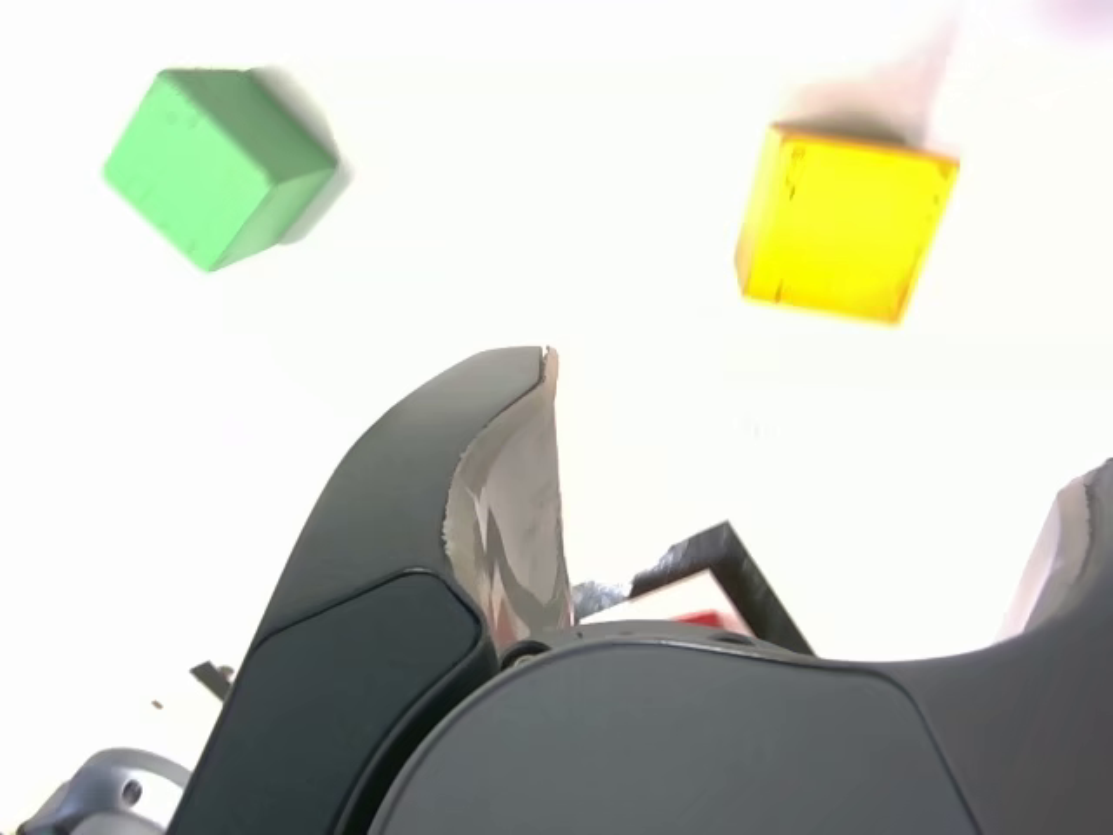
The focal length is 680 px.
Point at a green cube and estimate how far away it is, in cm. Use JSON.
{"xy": [218, 166], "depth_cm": 18.5}
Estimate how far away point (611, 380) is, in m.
0.236
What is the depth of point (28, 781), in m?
0.434
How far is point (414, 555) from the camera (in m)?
0.074
